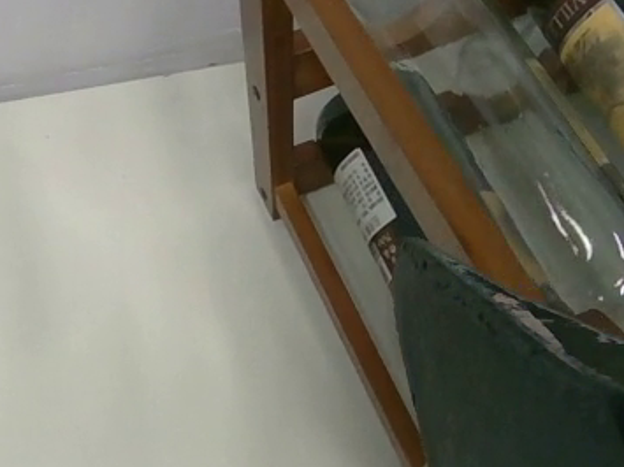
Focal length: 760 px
### Distance from camera: which is greater, point (x=4, y=258) or point (x=449, y=48)? Answer in a sentence.
My answer is point (x=4, y=258).

### In this picture, how far from the camera is point (x=88, y=113)? Answer in a sentence.
Point (x=88, y=113) sits about 53.2 cm away.

### camera distance: point (x=456, y=104) less than point (x=113, y=257)?
Yes

### i need the depth for point (x=563, y=208)
Answer in a sentence.
That's 33.5 cm.

### How far off is point (x=283, y=102) from point (x=456, y=104)? Answer in a sentence.
It comes to 8.7 cm.

### Give me the range from the camera to point (x=283, y=102). Tell me briefly.
Estimated at 39.1 cm.

